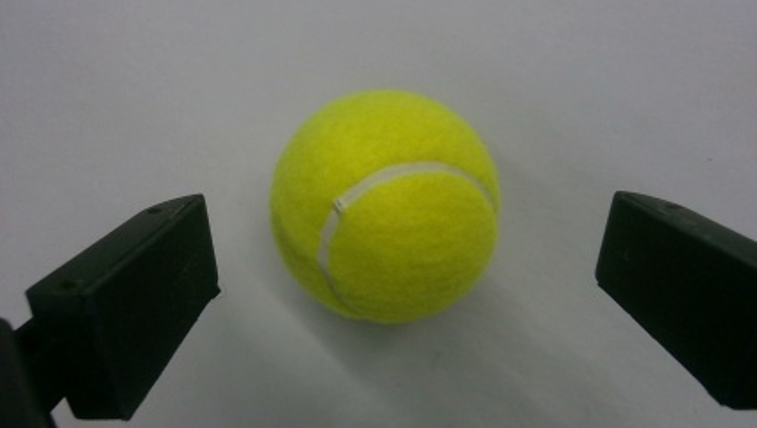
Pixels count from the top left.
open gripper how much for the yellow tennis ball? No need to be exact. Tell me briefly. It measures about 6 cm.
